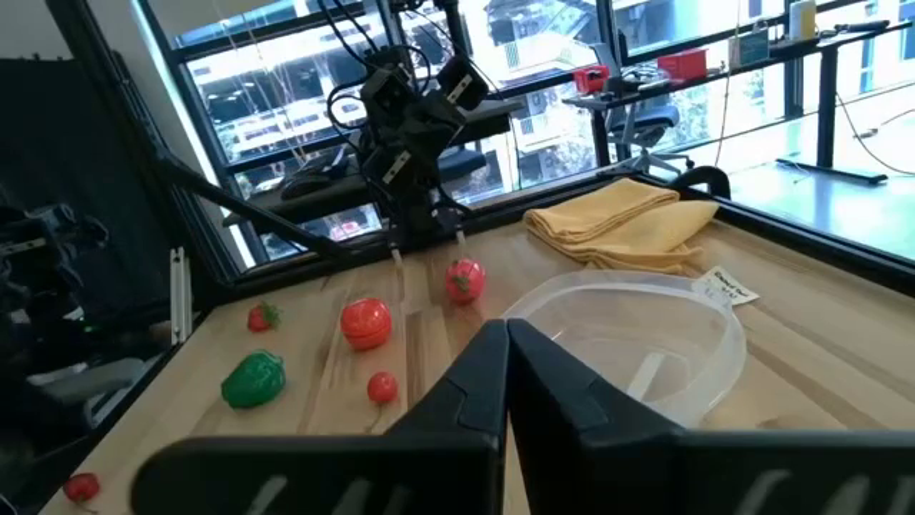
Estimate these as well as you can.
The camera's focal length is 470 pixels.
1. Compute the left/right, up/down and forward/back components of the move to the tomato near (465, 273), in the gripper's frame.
left by 1.2 centimetres / down by 14.3 centimetres / forward by 39.3 centimetres
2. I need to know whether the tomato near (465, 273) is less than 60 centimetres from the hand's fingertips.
yes
